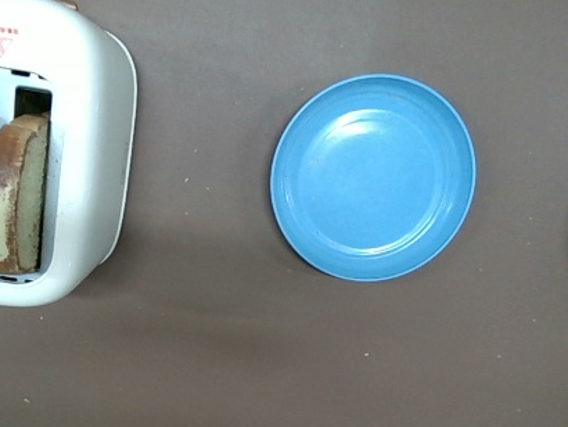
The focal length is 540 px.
Tell me how wide the blue plate at pixel (373,175) is. Answer in a sentence.
Answer:
The blue plate at pixel (373,175) is approximately 196 mm in width.
From where this photo was taken, how far away is the blue plate at pixel (373,175)? Answer in a sentence.
Answer:
The distance from the camera to the blue plate at pixel (373,175) is 530 mm.
